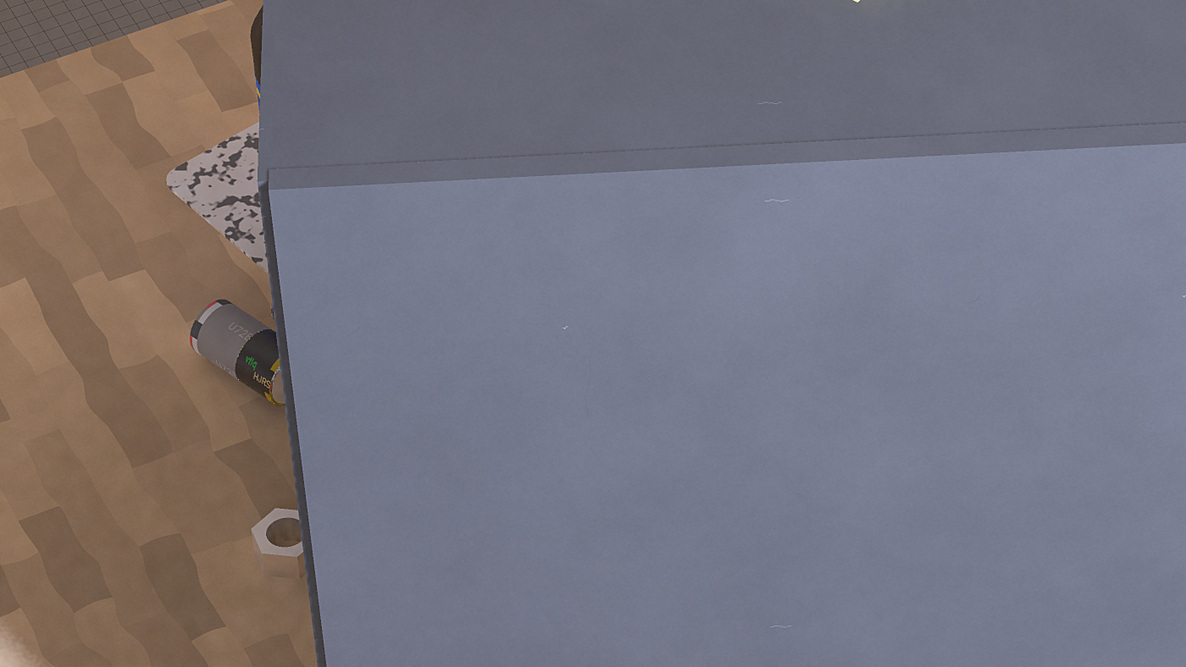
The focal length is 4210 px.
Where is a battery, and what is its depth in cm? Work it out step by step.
Pixel: (240, 347)
Opposite edges: (231, 374), (264, 325)
Size in the image = √((264 - 231)² + (374 - 325)²) = 59 px
Actual size ≈ 2.5 cm
Distance from the camera = focal length × actual size / size in the image = 4210 × 2.5 / 59 = 178.4 cm
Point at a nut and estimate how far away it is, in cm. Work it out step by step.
Pixel: (274, 534)
Opposite edges: (273, 511), (281, 576)
Size in the image = √((281 - 273)² + (576 - 511)²) = 65 px
Actual size ≈ 2.8 cm
Distance from the camera = focal length × actual size / size in the image = 4210 × 2.8 / 65 = 181.4 cm
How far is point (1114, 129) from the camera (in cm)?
126.2
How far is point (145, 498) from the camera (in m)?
1.757
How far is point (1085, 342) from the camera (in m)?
1.313
